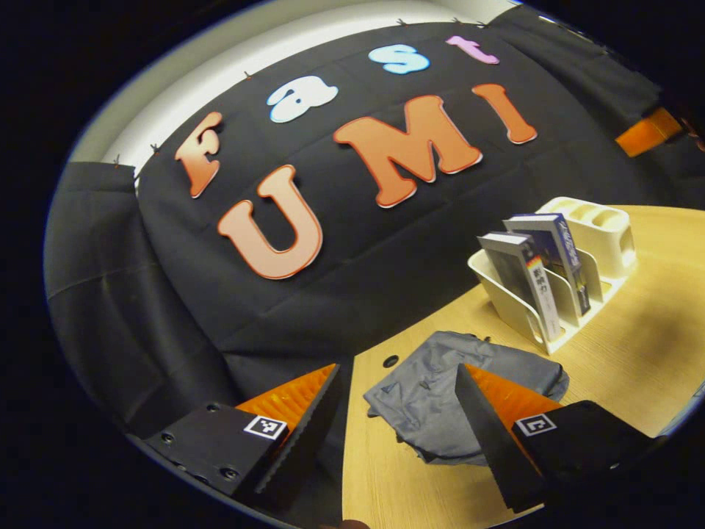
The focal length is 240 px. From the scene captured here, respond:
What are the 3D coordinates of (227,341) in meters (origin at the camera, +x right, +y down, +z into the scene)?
(-0.481, 0.315, 0.748)

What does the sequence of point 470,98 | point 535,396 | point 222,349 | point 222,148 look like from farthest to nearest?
point 222,349, point 222,148, point 470,98, point 535,396

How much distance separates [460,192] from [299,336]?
2.446 ft

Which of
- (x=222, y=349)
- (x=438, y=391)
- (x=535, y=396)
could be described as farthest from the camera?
(x=222, y=349)

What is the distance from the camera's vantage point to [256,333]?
75.4 cm

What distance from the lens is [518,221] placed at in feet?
1.29

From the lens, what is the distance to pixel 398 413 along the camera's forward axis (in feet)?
1.27

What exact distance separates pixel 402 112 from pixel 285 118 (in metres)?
0.37

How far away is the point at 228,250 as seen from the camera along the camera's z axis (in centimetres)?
69.5

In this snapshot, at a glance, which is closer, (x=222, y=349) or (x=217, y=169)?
(x=217, y=169)

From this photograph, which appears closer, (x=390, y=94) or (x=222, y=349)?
(x=390, y=94)

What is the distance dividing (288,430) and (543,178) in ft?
2.93

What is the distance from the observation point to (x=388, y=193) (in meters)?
0.63

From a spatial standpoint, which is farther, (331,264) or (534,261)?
(331,264)

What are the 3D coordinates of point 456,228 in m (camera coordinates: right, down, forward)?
(0.316, -0.130, 0.663)

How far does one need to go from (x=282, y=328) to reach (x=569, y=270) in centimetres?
82.6

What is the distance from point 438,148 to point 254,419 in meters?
0.74

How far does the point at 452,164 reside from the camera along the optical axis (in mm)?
587

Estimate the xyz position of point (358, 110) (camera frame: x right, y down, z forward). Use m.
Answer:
(-0.006, -0.528, 0.571)

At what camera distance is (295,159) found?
62.7 cm

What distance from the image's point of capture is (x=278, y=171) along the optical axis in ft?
2.08

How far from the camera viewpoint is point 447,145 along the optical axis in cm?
57.1

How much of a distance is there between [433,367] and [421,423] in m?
0.17
